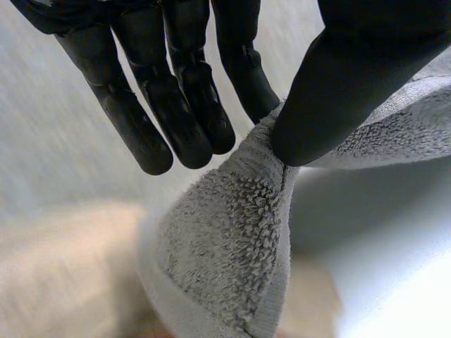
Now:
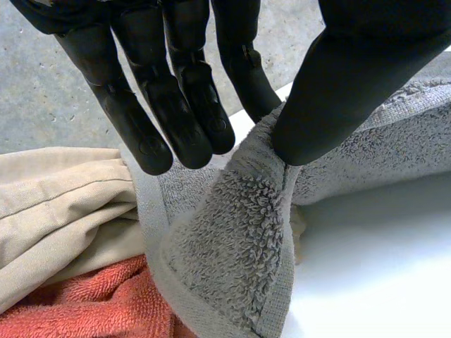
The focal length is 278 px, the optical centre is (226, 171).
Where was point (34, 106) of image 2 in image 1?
[85, 147]
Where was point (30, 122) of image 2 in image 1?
[79, 161]
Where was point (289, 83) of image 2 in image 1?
hidden
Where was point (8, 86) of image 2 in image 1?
[65, 128]
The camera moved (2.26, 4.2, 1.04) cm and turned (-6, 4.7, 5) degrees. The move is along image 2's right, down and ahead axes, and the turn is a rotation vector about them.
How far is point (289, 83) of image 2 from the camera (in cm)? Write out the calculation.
In image 1: hidden, so can't triangulate
Depth by eye: about 74.4 cm
